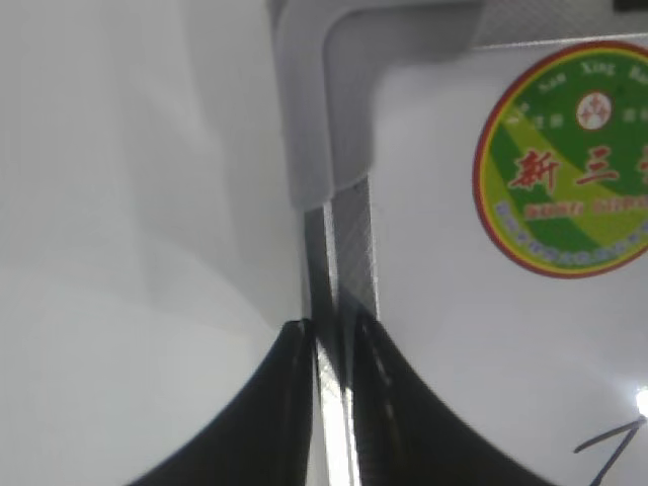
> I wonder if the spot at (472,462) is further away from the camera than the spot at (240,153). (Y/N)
N
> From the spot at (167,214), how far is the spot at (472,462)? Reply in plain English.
Somewhere around 3.4 inches.
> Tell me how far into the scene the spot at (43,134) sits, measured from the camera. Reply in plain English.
The depth is 4.5 inches.
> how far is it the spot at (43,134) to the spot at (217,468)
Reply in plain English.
About 3.5 inches.
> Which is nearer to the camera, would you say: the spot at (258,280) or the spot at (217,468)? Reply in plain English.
The spot at (217,468) is nearer.
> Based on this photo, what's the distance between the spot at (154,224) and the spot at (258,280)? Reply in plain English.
I'd say 1.1 inches.
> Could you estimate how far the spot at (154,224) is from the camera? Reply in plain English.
About 4.7 inches.
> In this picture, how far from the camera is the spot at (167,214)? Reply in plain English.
I'd say 4.7 inches.
